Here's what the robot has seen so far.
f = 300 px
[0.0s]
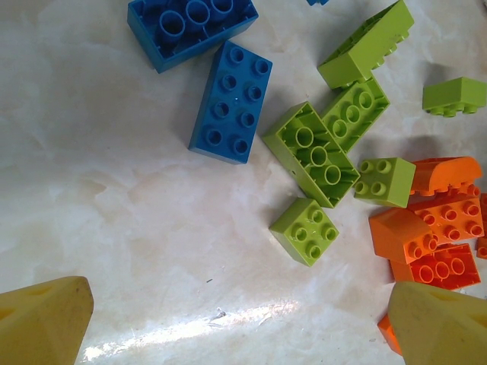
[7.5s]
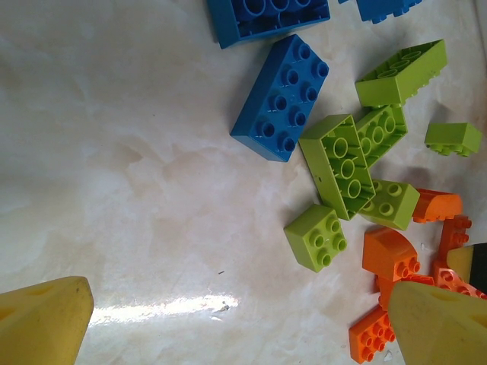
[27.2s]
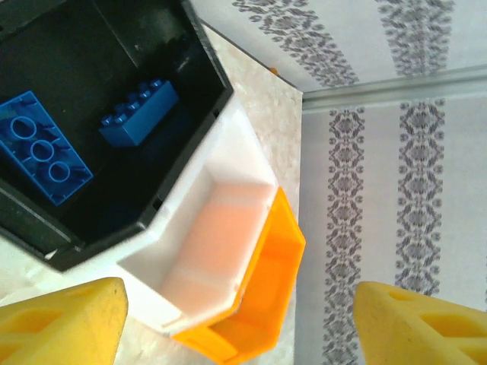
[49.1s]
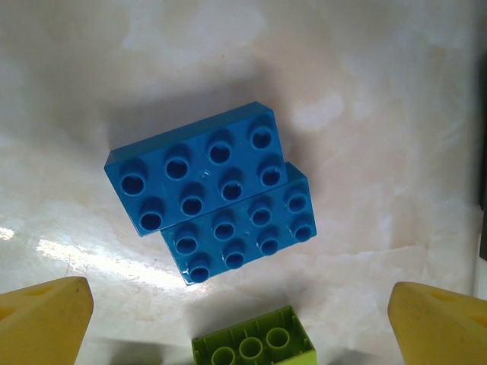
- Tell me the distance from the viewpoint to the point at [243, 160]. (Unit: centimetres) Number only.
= 11.4
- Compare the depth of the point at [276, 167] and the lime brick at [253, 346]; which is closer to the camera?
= point at [276, 167]
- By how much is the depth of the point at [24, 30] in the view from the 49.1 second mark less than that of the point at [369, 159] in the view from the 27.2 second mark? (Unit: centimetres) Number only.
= 49.3
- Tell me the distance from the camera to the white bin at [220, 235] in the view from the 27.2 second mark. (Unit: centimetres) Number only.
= 30.6
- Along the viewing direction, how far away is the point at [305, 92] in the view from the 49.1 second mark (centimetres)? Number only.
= 12.9
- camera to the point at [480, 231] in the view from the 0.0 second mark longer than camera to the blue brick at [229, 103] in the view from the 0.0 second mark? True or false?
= true
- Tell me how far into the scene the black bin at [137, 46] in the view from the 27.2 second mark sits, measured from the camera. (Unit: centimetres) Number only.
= 24.2
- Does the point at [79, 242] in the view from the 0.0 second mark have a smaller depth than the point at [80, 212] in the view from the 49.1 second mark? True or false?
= false
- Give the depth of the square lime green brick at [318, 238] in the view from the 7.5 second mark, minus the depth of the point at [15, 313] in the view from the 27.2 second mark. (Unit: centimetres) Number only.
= 12.4
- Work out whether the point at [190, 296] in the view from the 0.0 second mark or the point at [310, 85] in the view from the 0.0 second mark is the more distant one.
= point at [310, 85] in the view from the 0.0 second mark
